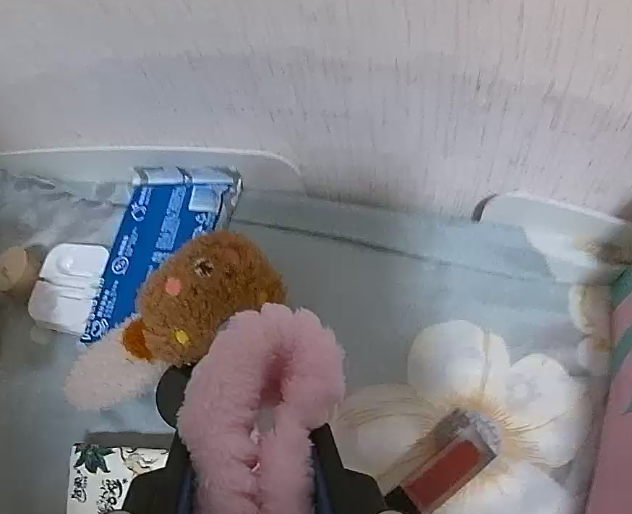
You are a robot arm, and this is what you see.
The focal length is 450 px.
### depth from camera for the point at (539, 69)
Roughly 14 centimeters.

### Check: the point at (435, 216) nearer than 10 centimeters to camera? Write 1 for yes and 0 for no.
0

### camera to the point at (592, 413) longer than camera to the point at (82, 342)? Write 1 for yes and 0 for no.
0

